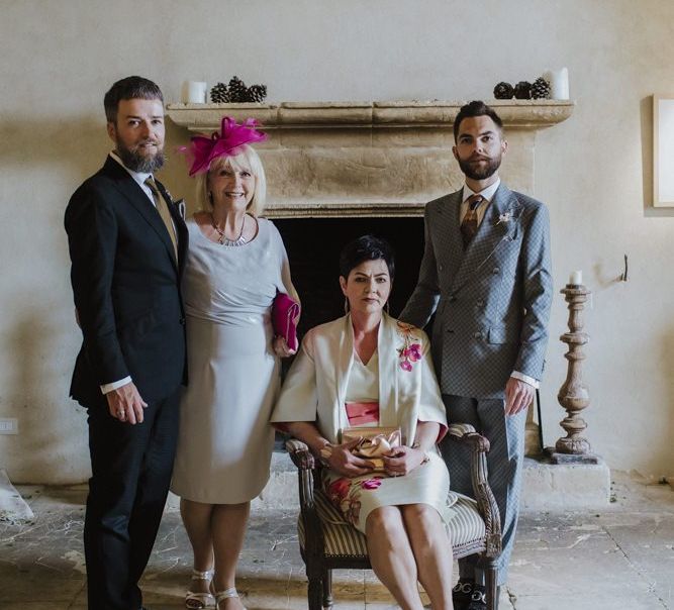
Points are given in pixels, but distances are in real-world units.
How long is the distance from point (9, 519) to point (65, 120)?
1.77m

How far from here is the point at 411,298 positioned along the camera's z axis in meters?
2.70

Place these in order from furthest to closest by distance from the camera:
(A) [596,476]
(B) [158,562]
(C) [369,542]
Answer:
(A) [596,476], (B) [158,562], (C) [369,542]

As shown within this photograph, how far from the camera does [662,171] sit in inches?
141

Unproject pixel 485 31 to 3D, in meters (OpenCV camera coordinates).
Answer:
(0.66, -1.22, 3.58)

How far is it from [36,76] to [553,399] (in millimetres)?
2810

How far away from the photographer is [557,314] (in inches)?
146

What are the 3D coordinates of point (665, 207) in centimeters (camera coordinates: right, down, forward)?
(149, -44, 363)

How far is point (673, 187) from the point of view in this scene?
142 inches

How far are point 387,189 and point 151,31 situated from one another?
50.7 inches

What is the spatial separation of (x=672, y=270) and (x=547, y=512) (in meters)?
1.25

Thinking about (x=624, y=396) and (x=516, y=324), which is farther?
(x=624, y=396)

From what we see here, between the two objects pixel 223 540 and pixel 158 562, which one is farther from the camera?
pixel 158 562

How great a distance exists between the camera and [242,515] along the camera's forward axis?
248 centimetres

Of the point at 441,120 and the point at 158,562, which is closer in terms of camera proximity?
the point at 158,562

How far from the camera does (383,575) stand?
2109 mm

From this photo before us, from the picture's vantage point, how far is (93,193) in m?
2.16

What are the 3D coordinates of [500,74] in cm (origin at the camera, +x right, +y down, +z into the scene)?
(73, -103, 359)

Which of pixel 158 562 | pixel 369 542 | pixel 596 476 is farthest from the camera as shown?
pixel 596 476

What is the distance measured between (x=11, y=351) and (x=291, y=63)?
187 centimetres

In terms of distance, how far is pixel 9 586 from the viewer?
2.74 metres

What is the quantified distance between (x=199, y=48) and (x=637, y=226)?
7.04 ft

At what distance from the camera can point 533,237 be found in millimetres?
2379
